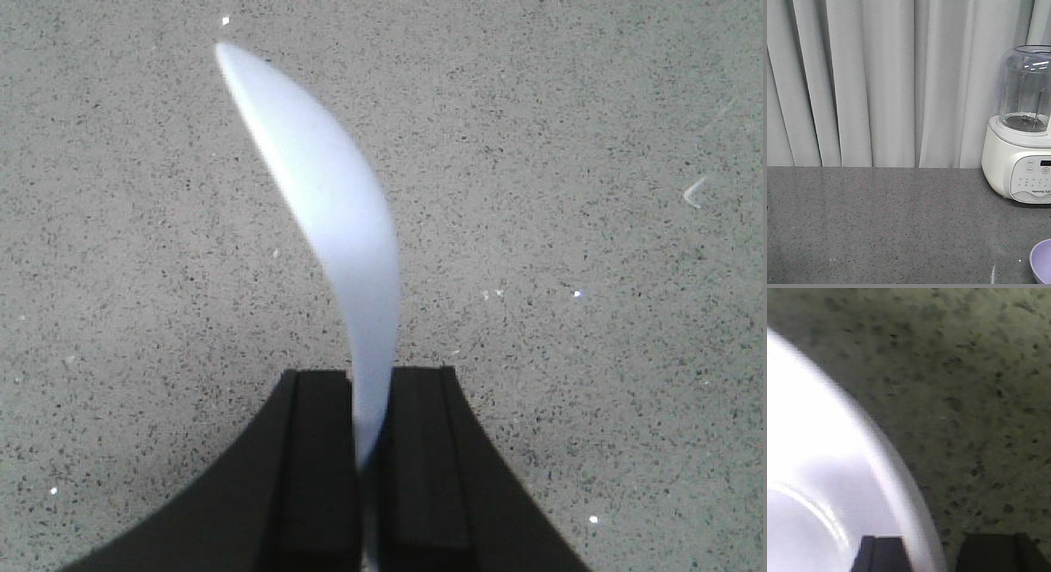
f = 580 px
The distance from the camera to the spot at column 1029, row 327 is 0.14 m.
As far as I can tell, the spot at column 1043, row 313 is 0.14 m from the camera.
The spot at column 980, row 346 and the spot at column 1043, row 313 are 0.02 m apart.
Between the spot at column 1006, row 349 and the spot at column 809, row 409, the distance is 0.05 m.
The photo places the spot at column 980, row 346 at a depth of 0.15 m.
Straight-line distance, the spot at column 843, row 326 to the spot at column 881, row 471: 0.06 m.
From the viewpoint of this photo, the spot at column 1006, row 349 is 0.14 m away.
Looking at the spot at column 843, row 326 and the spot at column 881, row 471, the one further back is the spot at column 843, row 326.
